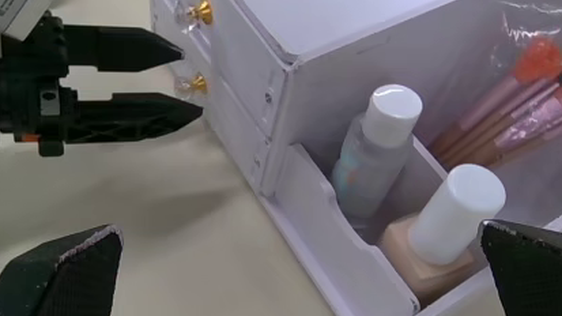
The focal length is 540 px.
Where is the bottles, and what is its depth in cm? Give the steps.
Pixel: (376, 149)
Edges: (346, 135), (402, 167)
Size in the image = √((402 - 346)² + (167 - 135)²) = 64 px
Physical size ≈ 3.1 cm
Distance = focal length · physical size / size in the image = 540 · 3.1 / 64 = 26.2 cm
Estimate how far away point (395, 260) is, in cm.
25.7
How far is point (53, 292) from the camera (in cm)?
7.0
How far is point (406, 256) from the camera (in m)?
0.250
